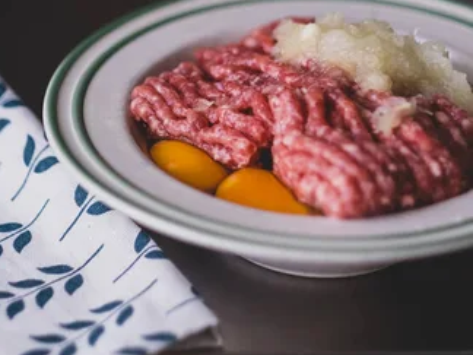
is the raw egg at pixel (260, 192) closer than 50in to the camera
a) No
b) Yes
b
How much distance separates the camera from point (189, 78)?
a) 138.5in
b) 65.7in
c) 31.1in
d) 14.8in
c
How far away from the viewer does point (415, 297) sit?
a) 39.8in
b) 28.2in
b
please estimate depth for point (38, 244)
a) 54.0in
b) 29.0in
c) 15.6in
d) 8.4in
b
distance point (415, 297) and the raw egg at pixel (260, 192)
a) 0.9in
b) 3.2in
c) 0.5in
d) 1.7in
b
